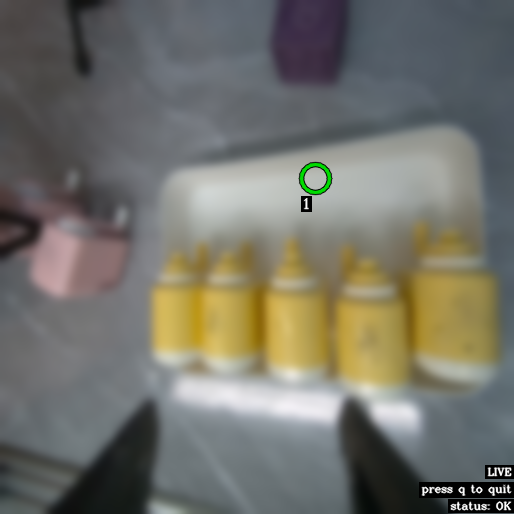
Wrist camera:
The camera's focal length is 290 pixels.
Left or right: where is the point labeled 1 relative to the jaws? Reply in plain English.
To line up with the point labeled 1, the gripper must shift right.
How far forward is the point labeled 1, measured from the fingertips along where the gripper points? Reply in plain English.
Measured along the approach axis, the fingertips are short of the point labeled 1 by 21.9 centimetres.
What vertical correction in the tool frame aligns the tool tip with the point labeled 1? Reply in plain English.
To line the gripper up with the point labeled 1 in its own frame, it must move 2.1 centimetres up.
